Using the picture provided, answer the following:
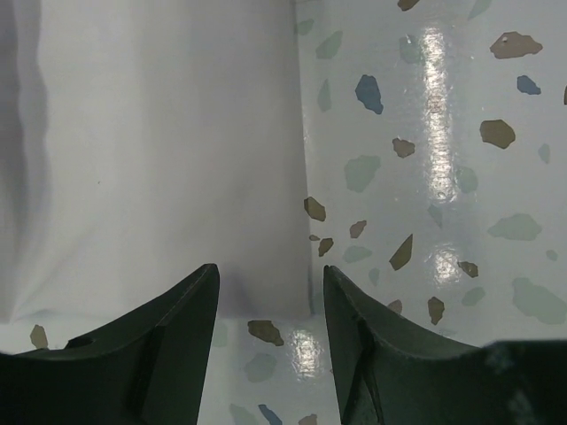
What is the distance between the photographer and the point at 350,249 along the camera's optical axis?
0.17 meters

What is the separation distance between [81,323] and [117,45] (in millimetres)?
154

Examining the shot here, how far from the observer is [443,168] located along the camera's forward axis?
0.16 m

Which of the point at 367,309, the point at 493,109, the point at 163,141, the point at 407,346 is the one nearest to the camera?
the point at 407,346

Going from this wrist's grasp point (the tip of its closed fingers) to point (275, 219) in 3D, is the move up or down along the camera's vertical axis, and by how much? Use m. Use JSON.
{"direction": "up", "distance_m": 0.022}

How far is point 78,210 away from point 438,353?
195mm

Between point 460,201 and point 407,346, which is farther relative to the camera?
point 460,201

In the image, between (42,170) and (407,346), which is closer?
(407,346)

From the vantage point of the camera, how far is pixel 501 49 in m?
0.15

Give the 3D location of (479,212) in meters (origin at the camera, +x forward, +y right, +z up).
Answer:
(0.160, 0.089, 0.001)

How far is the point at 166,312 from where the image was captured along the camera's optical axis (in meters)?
0.09

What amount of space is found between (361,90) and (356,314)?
11.5 cm

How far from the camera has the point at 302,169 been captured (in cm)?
17.1

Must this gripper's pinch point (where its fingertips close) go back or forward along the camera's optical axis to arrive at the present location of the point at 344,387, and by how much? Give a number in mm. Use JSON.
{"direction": "back", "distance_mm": 48}

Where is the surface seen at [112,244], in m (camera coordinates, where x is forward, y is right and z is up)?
(0.188, -0.097, -0.016)

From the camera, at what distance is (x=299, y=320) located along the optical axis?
0.574 feet

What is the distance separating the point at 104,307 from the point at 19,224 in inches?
2.73

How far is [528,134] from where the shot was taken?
0.15 metres

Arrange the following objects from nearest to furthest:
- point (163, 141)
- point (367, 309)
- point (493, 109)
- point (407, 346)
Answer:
1. point (407, 346)
2. point (367, 309)
3. point (493, 109)
4. point (163, 141)

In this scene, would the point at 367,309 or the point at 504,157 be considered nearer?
the point at 367,309

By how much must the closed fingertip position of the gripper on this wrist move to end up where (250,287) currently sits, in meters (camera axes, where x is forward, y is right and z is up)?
(0.030, -0.012, -0.013)

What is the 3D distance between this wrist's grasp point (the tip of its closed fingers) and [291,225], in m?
0.03

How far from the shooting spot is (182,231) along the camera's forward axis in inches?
7.16

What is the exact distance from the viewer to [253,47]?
0.17 meters

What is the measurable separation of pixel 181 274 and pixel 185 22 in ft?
0.43

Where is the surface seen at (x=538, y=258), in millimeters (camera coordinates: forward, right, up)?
(157, 115, -20)

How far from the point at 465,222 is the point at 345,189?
5.8 centimetres
